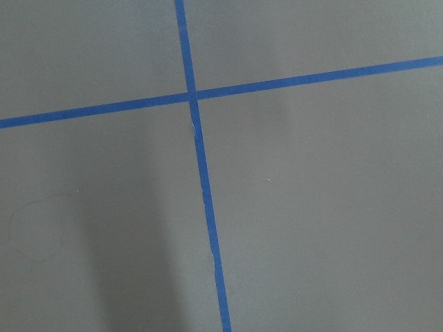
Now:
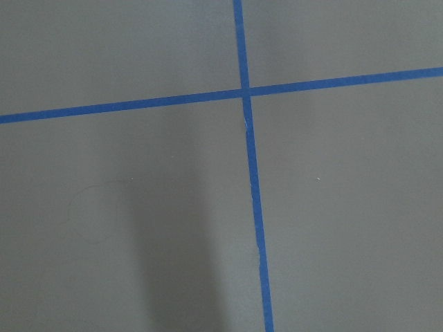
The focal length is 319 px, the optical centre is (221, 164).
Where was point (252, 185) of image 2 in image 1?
[203, 191]
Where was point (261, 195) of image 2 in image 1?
[213, 200]
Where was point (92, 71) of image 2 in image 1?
[27, 78]
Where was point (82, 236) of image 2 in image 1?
[27, 255]
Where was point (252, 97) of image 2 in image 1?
[199, 101]
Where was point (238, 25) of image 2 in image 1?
[181, 27]
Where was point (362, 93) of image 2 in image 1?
[308, 93]
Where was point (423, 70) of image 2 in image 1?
[365, 68]
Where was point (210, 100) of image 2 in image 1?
[156, 105]
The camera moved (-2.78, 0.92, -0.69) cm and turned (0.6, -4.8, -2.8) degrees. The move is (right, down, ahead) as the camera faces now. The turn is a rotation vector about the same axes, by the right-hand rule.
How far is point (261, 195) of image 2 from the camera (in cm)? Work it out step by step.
Match in image 1: (213, 200)
Lens distortion: small
Corrected for the turn = (213, 200) rotated by (-0.6, 4.8, 2.8) degrees = (238, 204)
Disparity in x = 238 - 261 = -23 px
Pixels from centre = 238 - 221 = 17 px
Depth = (focal length * move right - pixels from centre * move ahead) / disparity = (319 * (-2.78) - 17 * (-0.69)) / (-23) = (-886.82 - (-11.73)) / (-23) = -875.09 / (-23) = 38.0 cm
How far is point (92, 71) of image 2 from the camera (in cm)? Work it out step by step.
Match in image 1: (27, 78)
Lens distortion: small
Corrected for the turn = (27, 78) rotated by (-0.6, 4.8, 2.8) degrees = (66, 77)
Disparity in x = 66 - 92 = -26 px
Pixels from centre = 66 - 221 = -155 px
Depth = (focal length * move right - pixels from centre * move ahead) / disparity = (319 * (-2.78) - (-155) * (-0.69)) / (-26) = (-886.82 - 106.95) / (-26) = -993.77 / (-26) = 38.2 cm
